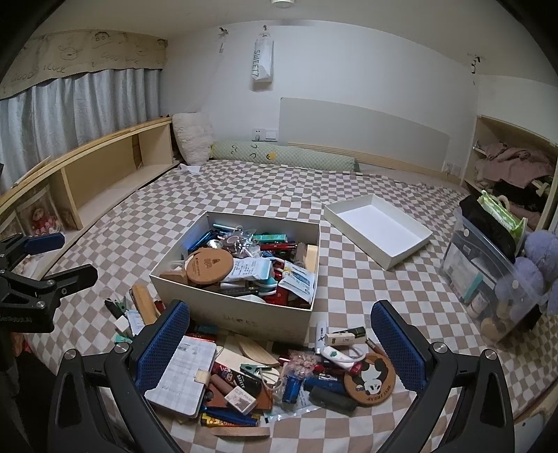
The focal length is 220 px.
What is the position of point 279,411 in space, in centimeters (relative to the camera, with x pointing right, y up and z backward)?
(-0.3, -27.3, -26.2)

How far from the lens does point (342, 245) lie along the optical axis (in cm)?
64.6

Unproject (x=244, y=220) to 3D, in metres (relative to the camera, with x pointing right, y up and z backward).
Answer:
(-0.095, 0.050, -0.559)

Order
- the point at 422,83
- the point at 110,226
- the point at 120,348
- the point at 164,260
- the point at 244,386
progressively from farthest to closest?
the point at 422,83, the point at 110,226, the point at 164,260, the point at 244,386, the point at 120,348

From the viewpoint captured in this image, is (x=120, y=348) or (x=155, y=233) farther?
(x=155, y=233)

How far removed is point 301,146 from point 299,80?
43.9cm

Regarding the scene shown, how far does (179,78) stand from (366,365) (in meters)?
1.772

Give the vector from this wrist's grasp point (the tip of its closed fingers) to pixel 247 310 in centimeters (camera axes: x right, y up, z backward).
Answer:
(-5.6, -8.0, -20.9)

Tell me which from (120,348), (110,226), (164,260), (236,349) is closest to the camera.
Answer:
(120,348)

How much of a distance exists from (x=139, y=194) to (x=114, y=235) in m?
0.305

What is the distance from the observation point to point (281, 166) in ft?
3.859

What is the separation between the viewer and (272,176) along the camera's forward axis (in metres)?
1.081

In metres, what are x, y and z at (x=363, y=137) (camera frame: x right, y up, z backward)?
(0.527, 0.650, -1.189)

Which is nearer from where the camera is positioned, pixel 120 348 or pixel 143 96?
pixel 120 348

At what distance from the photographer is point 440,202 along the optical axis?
0.931 m

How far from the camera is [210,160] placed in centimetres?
125.0

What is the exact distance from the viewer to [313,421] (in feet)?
0.811

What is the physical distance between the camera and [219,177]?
103.6 cm

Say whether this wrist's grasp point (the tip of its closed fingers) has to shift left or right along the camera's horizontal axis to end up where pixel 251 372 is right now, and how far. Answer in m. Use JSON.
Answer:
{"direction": "left", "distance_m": 0.050}

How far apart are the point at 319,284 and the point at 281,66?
126.0cm

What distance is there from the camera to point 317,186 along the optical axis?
1.003 m

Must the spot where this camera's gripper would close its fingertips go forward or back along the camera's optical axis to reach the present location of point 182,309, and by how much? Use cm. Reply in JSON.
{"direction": "back", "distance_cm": 2.7}

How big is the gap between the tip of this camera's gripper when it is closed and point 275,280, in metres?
0.274

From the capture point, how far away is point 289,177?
3.530 feet

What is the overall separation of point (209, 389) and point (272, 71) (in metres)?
1.475

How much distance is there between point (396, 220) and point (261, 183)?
2.079 feet

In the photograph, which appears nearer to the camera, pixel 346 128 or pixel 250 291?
pixel 250 291
